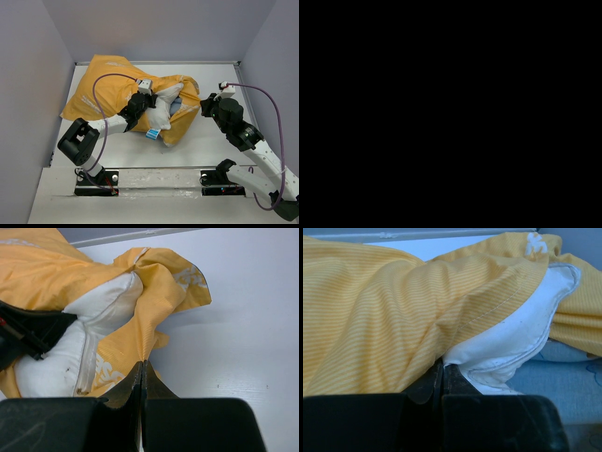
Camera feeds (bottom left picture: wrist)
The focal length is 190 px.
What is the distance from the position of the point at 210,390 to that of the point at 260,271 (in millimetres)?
315

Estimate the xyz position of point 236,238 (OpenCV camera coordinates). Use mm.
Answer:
(238, -283, 511)

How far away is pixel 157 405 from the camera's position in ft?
0.114

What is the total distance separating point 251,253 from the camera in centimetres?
47.8

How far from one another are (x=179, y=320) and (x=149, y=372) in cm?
34.7

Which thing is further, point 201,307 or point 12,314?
point 201,307

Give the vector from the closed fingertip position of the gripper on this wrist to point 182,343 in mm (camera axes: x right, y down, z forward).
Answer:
(80, -15, 276)

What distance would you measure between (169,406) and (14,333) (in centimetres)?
29.7

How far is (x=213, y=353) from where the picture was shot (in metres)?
0.401

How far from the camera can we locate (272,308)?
1.340ft

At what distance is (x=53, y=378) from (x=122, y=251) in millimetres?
473

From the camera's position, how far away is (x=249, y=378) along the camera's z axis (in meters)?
0.365

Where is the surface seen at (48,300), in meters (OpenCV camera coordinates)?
(-0.175, -0.069, 0.322)

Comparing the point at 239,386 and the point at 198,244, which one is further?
the point at 198,244

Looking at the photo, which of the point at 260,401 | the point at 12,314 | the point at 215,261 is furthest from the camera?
the point at 215,261

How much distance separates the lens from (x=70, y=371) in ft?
0.948

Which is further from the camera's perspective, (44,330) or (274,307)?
(274,307)

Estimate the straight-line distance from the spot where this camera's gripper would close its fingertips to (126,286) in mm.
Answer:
181

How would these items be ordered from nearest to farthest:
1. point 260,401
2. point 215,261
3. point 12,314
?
point 12,314 → point 260,401 → point 215,261

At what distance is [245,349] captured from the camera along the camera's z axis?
1.273ft

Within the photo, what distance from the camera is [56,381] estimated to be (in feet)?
0.922

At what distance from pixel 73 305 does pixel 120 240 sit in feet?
1.384

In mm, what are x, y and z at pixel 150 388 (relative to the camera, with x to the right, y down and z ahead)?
(1, 23, 91)

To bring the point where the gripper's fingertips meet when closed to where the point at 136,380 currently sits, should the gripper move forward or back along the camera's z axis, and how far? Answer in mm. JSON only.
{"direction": "back", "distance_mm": 45}

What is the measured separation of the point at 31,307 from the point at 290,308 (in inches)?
20.29

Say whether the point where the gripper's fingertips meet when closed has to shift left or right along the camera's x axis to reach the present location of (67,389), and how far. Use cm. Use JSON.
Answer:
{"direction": "left", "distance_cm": 11.8}

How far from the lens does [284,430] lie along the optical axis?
32.1 centimetres
